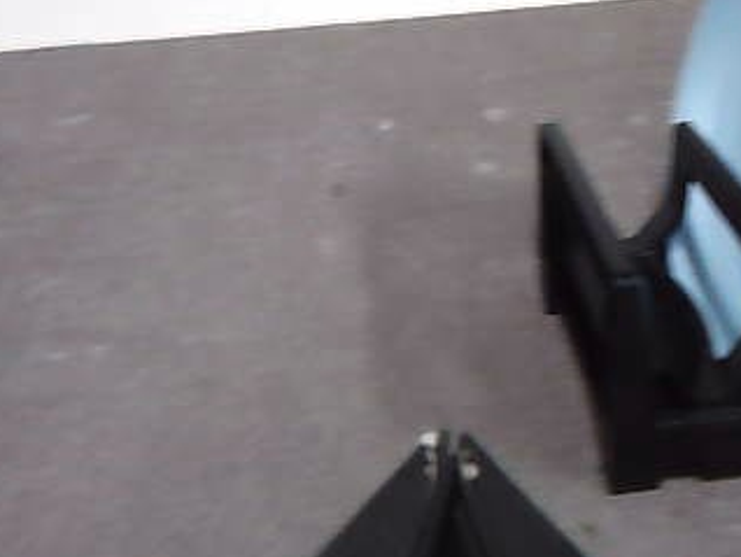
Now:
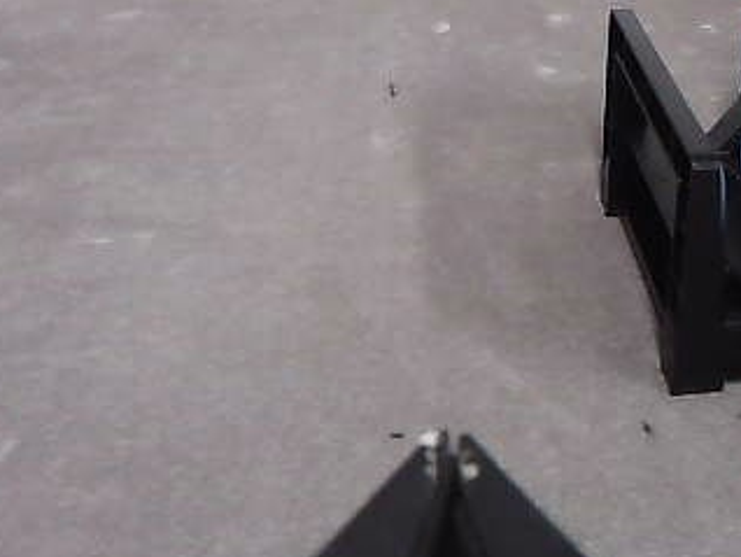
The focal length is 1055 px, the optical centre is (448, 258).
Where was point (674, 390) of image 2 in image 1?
[614, 489]
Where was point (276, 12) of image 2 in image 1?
[224, 114]
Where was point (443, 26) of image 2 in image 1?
[387, 124]
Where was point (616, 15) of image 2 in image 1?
[543, 129]
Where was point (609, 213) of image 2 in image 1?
[549, 311]
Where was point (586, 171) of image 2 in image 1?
[526, 269]
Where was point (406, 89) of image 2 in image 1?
[352, 190]
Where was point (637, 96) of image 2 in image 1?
[565, 207]
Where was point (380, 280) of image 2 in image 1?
[331, 387]
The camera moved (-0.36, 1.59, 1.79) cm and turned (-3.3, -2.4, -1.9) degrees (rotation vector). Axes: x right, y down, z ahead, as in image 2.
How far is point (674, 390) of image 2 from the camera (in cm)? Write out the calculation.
In image 1: (614, 489)
Lens distortion: small
With the camera's turn undone = (614, 489) rotated by (3.3, 2.4, 1.9) degrees = (651, 434)
Shift in y = 434 - 390 = 44 px
Pixels from centre = 434 - 258 = 176 px
Depth = (focal length × move down - pixels from centre × move ahead) / shift = (1055 × 1.59 - 176 × 1.79) / 44 = (1677.45 - 315.04) / 44 = 1362.41 / 44 = 31.0 cm
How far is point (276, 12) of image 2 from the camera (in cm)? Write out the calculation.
In image 1: (224, 114)
Lens distortion: small
With the camera's turn undone = (224, 114) rotated by (3.3, 2.4, 1.9) degrees = (274, 46)
Shift in y = 46 - 12 = 34 px
Pixels from centre = 46 - 258 = -212 px
Depth = (focal length × move down - pixels from centre × move ahead) / shift = (1055 × 1.59 - (-212) × 1.79) / 34 = (1677.45 - (-379.48)) / 34 = 2056.93 / 34 = 60.5 cm
